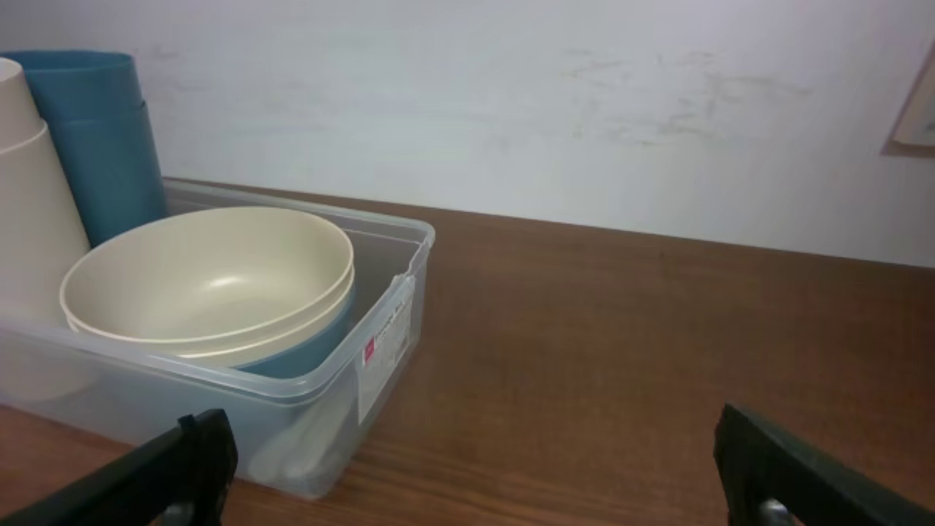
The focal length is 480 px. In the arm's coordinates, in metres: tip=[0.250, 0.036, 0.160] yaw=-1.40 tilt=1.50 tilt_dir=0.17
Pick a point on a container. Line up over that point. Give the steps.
Container: pixel (303, 417)
Where the gripper would land: below the picture
Error right in the picture: about -0.072 m
Error up in the picture: about 0.096 m
Picture right, in the arm's axes = (cos(yaw), sin(yaw)) = (cos(-1.40), sin(-1.40)) = (0.170, -0.985)
Picture up, in the arm's axes = (-sin(yaw), cos(yaw)) = (0.985, 0.170)
Move = error right * picture right + error up * picture up = -0.072 * (0.170, -0.985) + 0.096 * (0.985, 0.170) = (0.082, 0.087) m
Goal = tip + move = (0.250, 0.036) + (0.082, 0.087) = (0.332, 0.123) m
Distance to move = sqrt(0.082^2 + 0.087^2) = 0.120 m
Lined up before moving (within 0.02 m)? 0.120 >= 0.02, so no
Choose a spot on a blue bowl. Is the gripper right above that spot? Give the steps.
Blue bowl: pixel (294, 363)
Where the gripper would land: below the picture
Error right in the picture: about -0.096 m
Error up in the picture: about 0.151 m
Picture right, in the arm's axes = (cos(yaw), sin(yaw)) = (cos(-1.40), sin(-1.40)) = (0.170, -0.985)
Picture up, in the arm's axes = (-sin(yaw), cos(yaw)) = (0.985, 0.170)
Move = error right * picture right + error up * picture up = -0.096 * (0.170, -0.985) + 0.151 * (0.985, 0.170) = (0.132, 0.120) m
Goal = tip + move = (0.250, 0.036) + (0.132, 0.120) = (0.382, 0.156) m
Distance to move = sqrt(0.132^2 + 0.120^2) = 0.178 m
Lined up (within 0.02 m)? 0.178 >= 0.02, so no
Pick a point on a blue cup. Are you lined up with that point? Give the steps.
Blue cup: pixel (105, 146)
Where the gripper would land: below the picture
Error right in the picture: about -0.241 m
Error up in the picture: about 0.248 m
Picture right, in the arm's axes = (cos(yaw), sin(yaw)) = (cos(-1.40), sin(-1.40)) = (0.170, -0.985)
Picture up, in the arm's axes = (-sin(yaw), cos(yaw)) = (0.985, 0.170)
Move = error right * picture right + error up * picture up = -0.241 * (0.170, -0.985) + 0.248 * (0.985, 0.170) = (0.203, 0.280) m
Goal = tip + move = (0.250, 0.036) + (0.203, 0.280) = (0.453, 0.316) m
Distance to move = sqrt(0.203^2 + 0.280^2) = 0.346 m
Lined up (within 0.02 m)? 0.346 >= 0.02, so no
